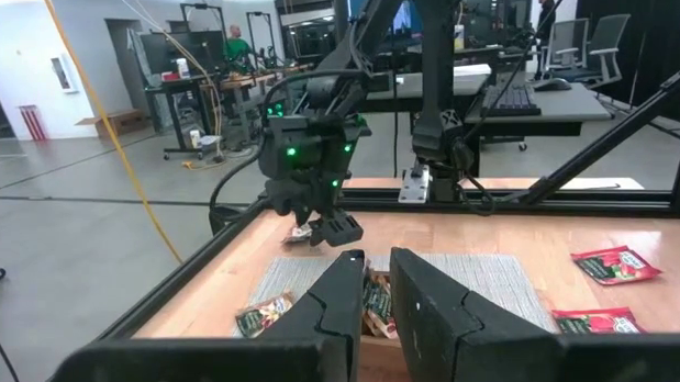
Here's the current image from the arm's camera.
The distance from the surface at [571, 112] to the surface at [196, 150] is 457 cm.
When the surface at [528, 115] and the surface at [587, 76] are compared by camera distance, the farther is the surface at [587, 76].
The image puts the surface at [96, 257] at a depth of 248 cm.
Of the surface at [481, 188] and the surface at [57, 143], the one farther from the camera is the surface at [57, 143].
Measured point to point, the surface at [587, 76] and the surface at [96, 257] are 485 cm apart.
